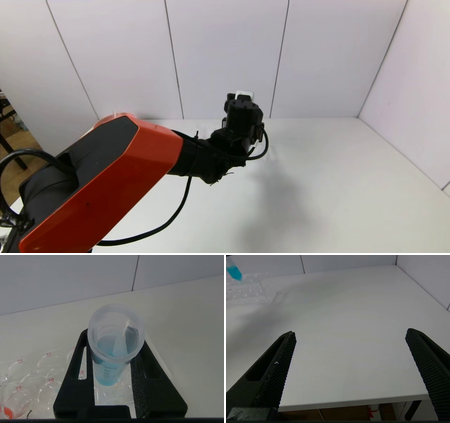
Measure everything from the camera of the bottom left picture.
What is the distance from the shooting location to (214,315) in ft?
1.17

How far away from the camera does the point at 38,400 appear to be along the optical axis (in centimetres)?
21.9

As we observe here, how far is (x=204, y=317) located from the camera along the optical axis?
13.88 inches

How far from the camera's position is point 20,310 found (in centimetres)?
33.3

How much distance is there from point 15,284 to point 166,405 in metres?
0.34

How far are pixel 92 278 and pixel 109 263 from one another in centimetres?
4.9

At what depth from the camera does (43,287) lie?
30.8cm

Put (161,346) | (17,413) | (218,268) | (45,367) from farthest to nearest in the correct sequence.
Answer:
(218,268), (161,346), (45,367), (17,413)

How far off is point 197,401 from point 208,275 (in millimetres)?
362

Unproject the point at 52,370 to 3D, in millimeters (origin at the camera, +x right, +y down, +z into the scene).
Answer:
(-102, 55, 251)

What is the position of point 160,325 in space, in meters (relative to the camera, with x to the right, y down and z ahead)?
(0.102, -0.028, 0.329)

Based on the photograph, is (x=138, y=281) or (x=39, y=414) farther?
(x=138, y=281)

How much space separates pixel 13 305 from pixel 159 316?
33.0 centimetres

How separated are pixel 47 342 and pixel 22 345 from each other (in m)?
0.05

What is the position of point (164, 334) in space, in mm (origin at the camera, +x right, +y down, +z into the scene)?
(106, -10, 316)

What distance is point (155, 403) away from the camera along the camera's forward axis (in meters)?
0.07

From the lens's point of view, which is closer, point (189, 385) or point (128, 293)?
point (189, 385)

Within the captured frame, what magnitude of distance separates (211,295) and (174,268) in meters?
0.12

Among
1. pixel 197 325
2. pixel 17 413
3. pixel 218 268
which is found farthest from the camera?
pixel 218 268

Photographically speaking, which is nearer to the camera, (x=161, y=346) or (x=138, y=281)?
(x=161, y=346)

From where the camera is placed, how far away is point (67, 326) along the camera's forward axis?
313 mm

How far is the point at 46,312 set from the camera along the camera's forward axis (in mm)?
333

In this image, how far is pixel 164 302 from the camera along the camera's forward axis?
1.224 feet
